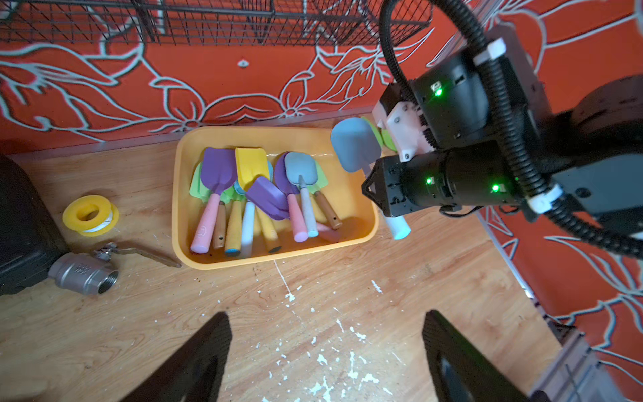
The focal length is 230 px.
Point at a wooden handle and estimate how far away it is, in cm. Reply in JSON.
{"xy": [325, 205], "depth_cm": 47.2}
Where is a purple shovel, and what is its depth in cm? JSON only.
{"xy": [217, 168], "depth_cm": 43.2}
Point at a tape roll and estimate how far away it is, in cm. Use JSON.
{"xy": [90, 226], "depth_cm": 34.4}
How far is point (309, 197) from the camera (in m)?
0.493
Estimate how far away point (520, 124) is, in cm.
15.9
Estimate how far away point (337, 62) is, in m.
0.534
